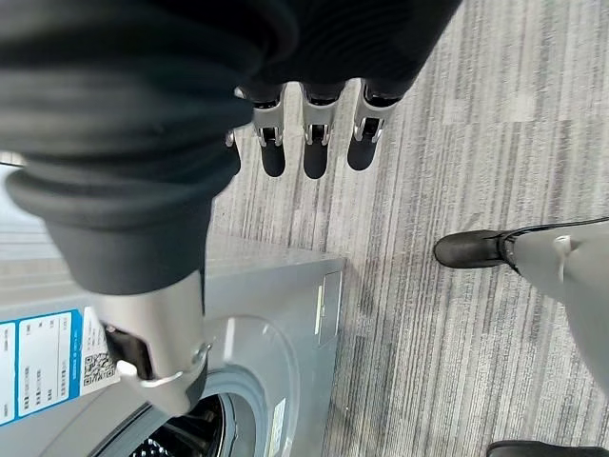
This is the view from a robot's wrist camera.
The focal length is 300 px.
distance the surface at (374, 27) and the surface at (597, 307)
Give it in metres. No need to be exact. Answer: The distance is about 0.26 m.
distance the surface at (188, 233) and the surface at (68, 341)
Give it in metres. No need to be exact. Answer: The distance is about 0.19 m.
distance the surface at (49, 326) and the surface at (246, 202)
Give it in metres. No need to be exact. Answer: The distance is about 0.59 m.
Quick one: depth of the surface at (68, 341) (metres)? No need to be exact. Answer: Around 0.20 m.
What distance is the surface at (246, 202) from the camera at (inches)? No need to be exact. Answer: Maybe 30 in.
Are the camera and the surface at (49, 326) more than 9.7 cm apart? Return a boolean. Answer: True
